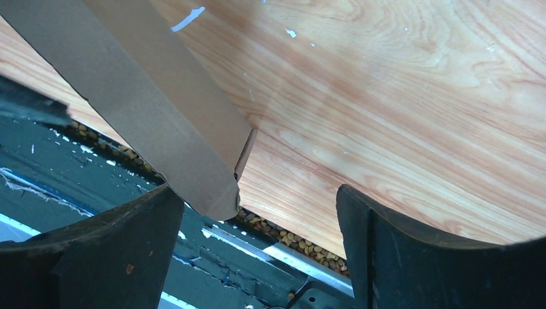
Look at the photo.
<question>Give the along-axis distance from the fingertip plane to the box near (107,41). In inches, please. Just the number.</question>
<answer>0.6</answer>
<question>In which direction and by how much should the end effector translate sideways to align with the box? In inches, please. Just the number. Positive means left.</question>
<answer>2.2</answer>
